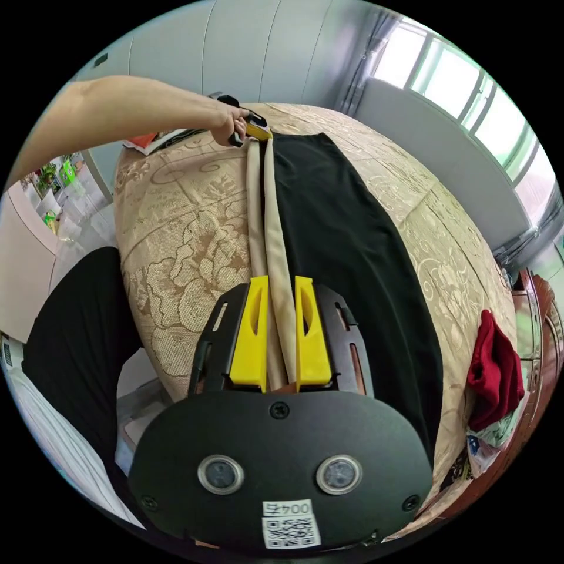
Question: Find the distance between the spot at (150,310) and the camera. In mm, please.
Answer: Somewhere near 222 millimetres.

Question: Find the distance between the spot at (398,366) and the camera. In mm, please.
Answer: Somewhere near 249 millimetres.

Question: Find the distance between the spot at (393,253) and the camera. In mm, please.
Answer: Somewhere near 354 millimetres.

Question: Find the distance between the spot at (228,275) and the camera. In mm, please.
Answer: Somewhere near 274 millimetres.

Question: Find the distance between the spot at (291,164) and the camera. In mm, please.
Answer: Somewhere near 432 millimetres.

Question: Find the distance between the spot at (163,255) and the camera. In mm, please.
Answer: Somewhere near 258 millimetres.

